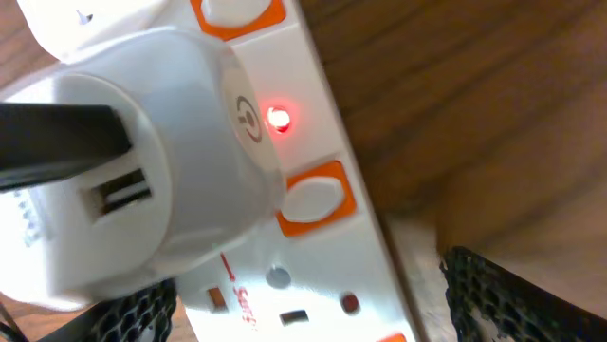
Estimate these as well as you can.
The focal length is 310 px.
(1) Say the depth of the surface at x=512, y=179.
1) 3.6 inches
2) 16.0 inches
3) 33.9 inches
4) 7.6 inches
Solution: 1
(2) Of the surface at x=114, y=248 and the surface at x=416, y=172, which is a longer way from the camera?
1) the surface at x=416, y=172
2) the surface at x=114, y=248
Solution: 1
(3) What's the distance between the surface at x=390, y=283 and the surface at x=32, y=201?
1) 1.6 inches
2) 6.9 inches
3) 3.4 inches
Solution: 3
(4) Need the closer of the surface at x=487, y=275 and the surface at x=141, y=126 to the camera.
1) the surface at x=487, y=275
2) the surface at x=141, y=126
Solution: 2
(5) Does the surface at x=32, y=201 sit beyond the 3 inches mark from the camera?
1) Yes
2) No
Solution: 2
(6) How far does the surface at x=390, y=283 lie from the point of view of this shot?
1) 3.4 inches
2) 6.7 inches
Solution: 1
